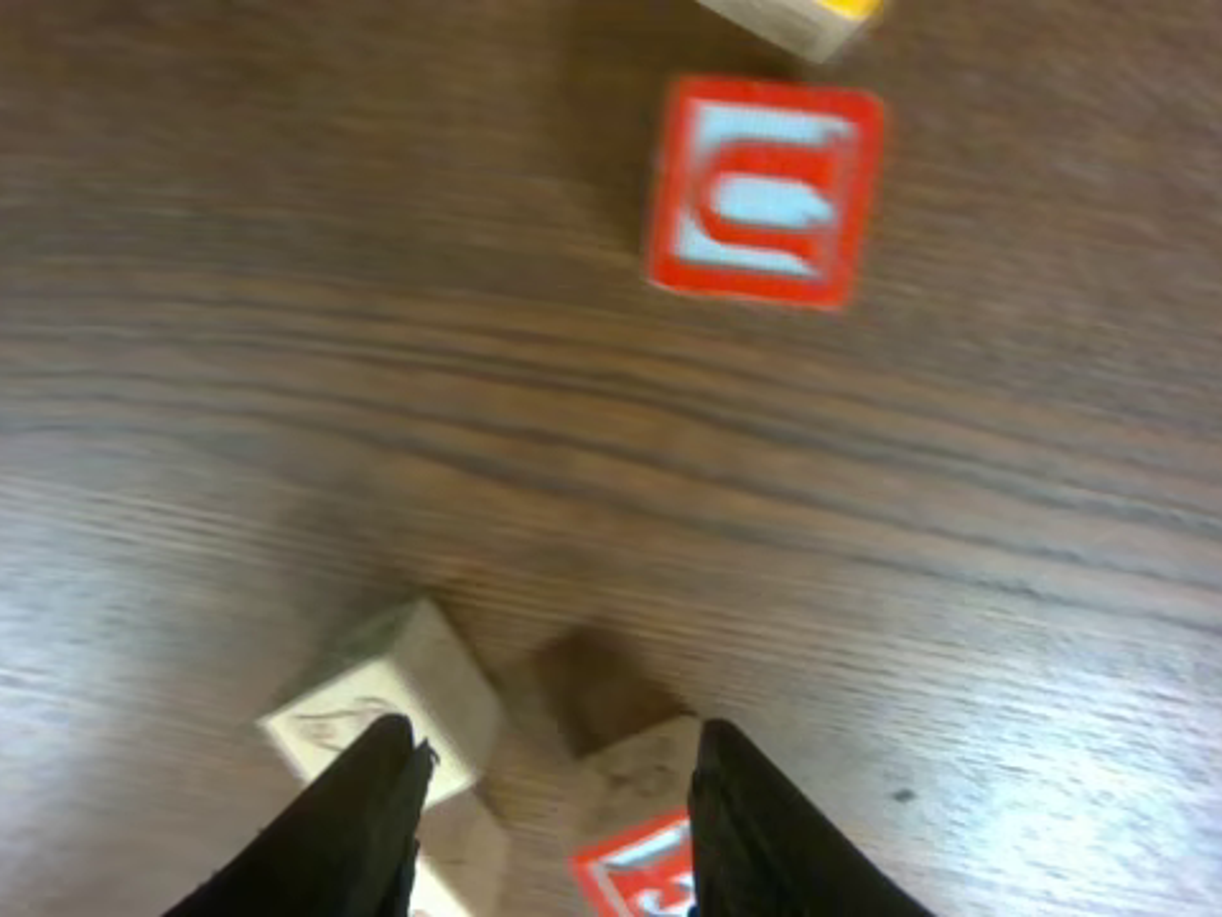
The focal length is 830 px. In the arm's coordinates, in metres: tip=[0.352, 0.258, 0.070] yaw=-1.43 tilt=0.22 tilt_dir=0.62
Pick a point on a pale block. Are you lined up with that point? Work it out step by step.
Pale block: at (400, 663)
Spot straight below the gripper: (590, 538)
Error right in the image ≈ -0.033 m
Error up in the image ≈ -0.016 m
Image right, in the arm's axes = (cos(yaw), sin(yaw)) = (cos(-1.43), sin(-1.43)) = (0.140, -0.990)
Image up, in the arm's axes = (-sin(yaw), cos(yaw)) = (0.990, 0.140)
Move = error right × image right + error up × image up = -0.033 × (0.140, -0.990) + (-0.016) × (0.990, 0.140) = (-0.020, 0.030) m
Target = tip + move = (0.352, 0.258) + (-0.020, 0.030) = (0.332, 0.288) m
Distance to move = √((-0.020)² + 0.030²) = 0.036 m
Lined up (within 0.02 m)? 0.036 ≥ 0.02, so no
